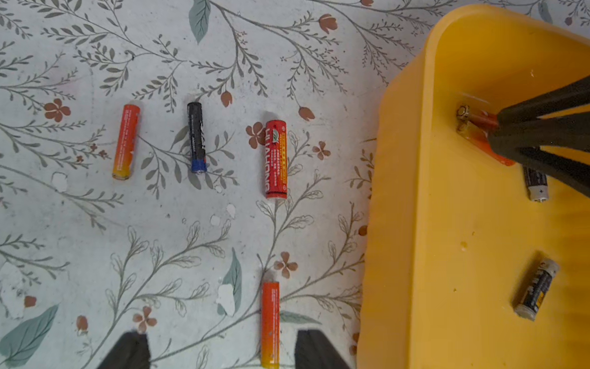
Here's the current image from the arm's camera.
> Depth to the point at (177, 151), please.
20.4 cm
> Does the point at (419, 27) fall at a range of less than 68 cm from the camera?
yep
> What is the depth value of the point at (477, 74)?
26.1 cm
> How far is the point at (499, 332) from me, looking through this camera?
24.8 cm
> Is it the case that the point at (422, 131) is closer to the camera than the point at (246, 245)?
yep
